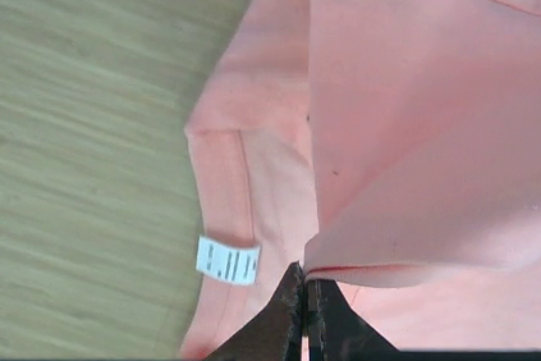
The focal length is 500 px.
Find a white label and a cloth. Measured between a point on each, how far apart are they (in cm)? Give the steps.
White label: pixel (233, 265), depth ≈ 28.4 cm
Cloth: pixel (363, 126), depth ≈ 24.8 cm
Difference across the image ≈ 10.1 cm
Depth difference = 28.4 - 24.8 = 3.6 cm
Straight-line distance = √(difference across the image² + depth difference²) = √(10.1² + 3.6²) = 10.7 cm
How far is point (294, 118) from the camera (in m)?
0.258
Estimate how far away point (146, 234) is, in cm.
29.1
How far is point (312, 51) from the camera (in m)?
0.239
